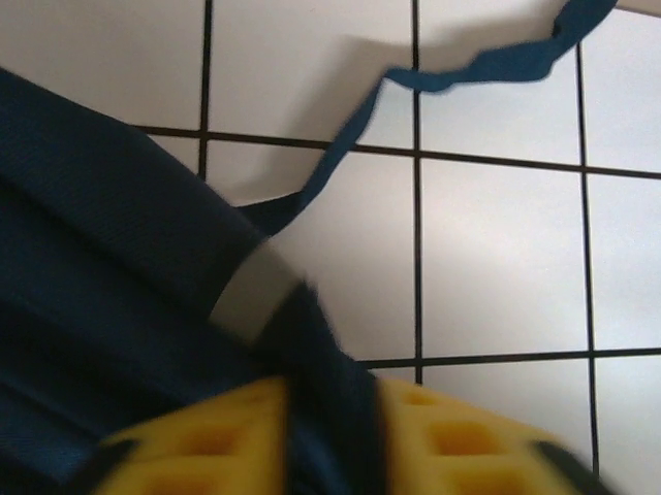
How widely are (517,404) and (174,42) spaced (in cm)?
23.4

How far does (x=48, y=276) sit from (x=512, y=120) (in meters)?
0.219

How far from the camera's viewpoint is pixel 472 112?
0.683 ft

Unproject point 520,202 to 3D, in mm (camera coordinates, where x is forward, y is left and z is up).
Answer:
(211, -99, 25)

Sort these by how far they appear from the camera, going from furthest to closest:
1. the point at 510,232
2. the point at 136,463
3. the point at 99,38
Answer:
the point at 510,232 → the point at 99,38 → the point at 136,463

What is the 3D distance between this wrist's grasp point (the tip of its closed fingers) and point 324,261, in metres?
0.095

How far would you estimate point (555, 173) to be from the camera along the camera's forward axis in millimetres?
218

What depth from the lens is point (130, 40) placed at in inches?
6.75

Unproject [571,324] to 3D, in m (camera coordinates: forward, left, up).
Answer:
(0.213, -0.128, -0.039)

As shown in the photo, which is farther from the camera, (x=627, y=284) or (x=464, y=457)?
(x=627, y=284)

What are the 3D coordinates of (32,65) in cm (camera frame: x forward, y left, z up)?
(16.2, 11.9, 7.4)

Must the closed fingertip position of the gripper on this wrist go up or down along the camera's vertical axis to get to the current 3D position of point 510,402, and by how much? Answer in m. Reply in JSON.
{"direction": "down", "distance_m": 0.042}

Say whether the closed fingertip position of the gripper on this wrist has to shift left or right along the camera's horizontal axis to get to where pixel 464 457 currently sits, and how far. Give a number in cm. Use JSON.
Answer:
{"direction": "right", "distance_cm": 1.9}

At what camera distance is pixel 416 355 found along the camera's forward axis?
0.627 feet

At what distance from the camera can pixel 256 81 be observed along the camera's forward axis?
183 millimetres

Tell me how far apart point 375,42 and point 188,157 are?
106 millimetres

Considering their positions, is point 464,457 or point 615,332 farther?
point 615,332

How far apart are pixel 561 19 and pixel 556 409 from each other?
21.2cm

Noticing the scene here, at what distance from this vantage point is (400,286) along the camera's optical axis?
0.629ft

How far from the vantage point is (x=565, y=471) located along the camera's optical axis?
0.057m

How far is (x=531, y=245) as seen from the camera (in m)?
0.211

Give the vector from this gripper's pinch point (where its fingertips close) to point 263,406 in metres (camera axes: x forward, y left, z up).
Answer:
(-0.018, 0.013, 0.005)

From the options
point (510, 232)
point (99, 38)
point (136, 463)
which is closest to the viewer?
point (136, 463)

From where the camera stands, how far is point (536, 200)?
0.700 ft

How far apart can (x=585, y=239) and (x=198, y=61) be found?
0.214 metres

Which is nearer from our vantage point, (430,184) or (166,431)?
(166,431)

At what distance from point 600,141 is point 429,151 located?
0.107 m
